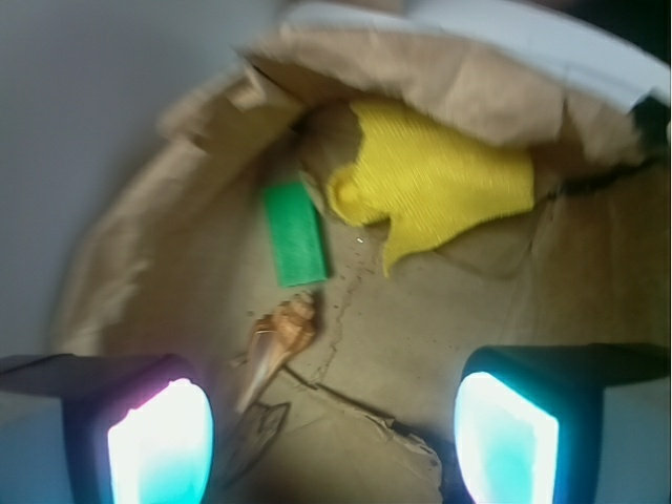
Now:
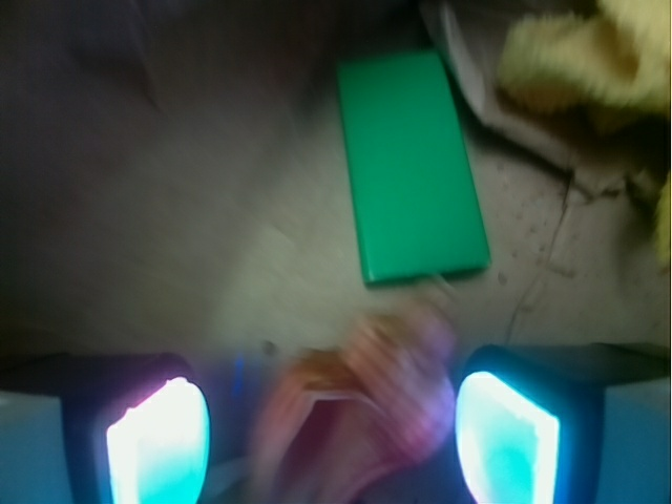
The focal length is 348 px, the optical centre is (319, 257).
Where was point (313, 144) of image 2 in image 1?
[257, 221]
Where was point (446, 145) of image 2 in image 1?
[309, 228]
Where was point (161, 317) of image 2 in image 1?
[204, 308]
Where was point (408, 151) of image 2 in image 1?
[294, 232]
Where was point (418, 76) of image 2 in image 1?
[297, 194]
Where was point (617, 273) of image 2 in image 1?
[393, 271]
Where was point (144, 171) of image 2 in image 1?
[188, 254]
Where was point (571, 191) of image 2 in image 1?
[372, 235]
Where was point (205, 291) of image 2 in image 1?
[220, 294]
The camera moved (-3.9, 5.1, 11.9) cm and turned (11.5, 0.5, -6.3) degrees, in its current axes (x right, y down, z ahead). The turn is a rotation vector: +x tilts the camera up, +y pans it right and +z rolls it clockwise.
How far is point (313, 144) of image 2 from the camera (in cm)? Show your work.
In image 1: (257, 221)
Lens distortion: small
With the camera's turn undone = (257, 221) rotated by (-11.5, -0.5, 6.3) degrees = (254, 284)
Disparity in y = 284 - 144 = 140 px
Pixels from centre = 284 - 257 = 27 px
Depth = (focal length * move down - pixels from centre * move ahead) / disparity = (348 * 5.1 - 27 * 11.9) / 140 = (1774.8 - 321.3) / 140 = 1453.5 / 140 = 10.4 cm
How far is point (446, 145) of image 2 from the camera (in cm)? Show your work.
In image 1: (309, 228)
Lens distortion: small
With the camera's turn undone = (309, 228) rotated by (-11.5, -0.5, 6.3) degrees = (305, 297)
Disparity in y = 297 - 145 = 152 px
Pixels from centre = 297 - 257 = 40 px
Depth = (focal length * move down - pixels from centre * move ahead) / disparity = (348 * 5.1 - 40 * 11.9) / 152 = (1774.8 - 476) / 152 = 1298.8 / 152 = 8.5 cm
